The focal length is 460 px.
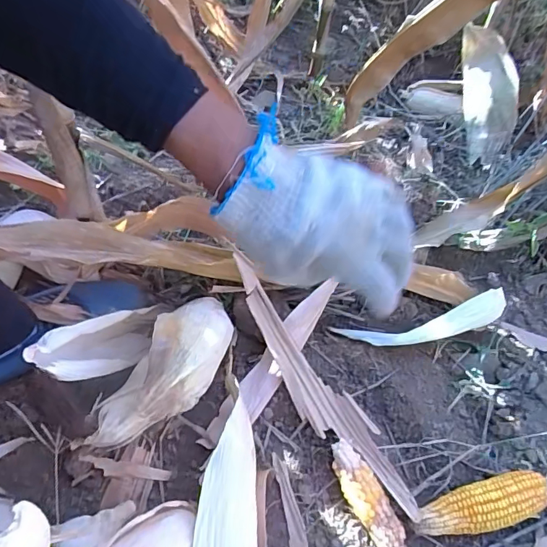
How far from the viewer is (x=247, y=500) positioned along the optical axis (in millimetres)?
423

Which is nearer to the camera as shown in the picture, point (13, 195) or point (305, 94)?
point (13, 195)

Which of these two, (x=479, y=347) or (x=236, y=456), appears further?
(x=479, y=347)

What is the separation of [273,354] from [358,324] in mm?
172

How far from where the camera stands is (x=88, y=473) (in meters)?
0.430

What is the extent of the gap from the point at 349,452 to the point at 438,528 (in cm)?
10.7

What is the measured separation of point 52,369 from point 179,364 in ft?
0.348

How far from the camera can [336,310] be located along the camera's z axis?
634 millimetres

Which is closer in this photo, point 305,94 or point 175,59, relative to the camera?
point 175,59

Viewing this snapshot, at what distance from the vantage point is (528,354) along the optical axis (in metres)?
0.609

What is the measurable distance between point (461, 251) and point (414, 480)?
14.83 inches

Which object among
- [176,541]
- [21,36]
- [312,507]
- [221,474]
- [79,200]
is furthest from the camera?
[79,200]

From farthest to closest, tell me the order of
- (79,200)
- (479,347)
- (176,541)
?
(479,347) > (79,200) > (176,541)

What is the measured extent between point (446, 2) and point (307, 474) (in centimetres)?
52.7

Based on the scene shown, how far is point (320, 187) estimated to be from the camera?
310 mm

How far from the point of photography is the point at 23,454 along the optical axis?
43.5 centimetres

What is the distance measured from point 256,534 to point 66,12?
42.8 centimetres

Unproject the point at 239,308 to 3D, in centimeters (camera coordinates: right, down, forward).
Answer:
(-4.1, 4.3, 56.5)

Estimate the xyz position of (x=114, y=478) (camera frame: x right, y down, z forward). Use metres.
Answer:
(-0.148, 0.191, 0.430)

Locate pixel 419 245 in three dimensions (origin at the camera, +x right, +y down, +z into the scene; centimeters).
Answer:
(21.8, -4.2, 69.0)

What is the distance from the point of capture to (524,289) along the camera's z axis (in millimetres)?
719

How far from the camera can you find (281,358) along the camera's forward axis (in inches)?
20.01

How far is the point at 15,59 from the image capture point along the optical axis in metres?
0.261
